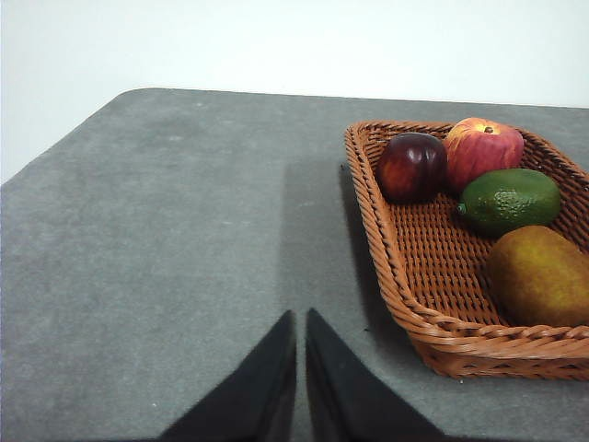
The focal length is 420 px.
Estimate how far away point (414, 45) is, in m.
0.667
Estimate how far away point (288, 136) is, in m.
0.550
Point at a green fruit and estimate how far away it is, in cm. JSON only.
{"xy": [510, 198], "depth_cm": 32.5}
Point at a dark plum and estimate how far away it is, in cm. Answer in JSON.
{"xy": [411, 167], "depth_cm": 36.4}
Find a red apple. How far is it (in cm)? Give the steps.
Pixel: (483, 150)
Opposite edges: (447, 162), (518, 131)
Size in pixels = √((518 − 447)² + (162 − 131)²) = 77 px
Real size ≈ 6.7 cm
Depth = focal length × real size ÷ size in pixels = 420 × 6.7 ÷ 77 = 36.5 cm
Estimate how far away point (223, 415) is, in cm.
7.3
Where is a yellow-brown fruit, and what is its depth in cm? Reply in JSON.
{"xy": [541, 276], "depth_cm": 24.8}
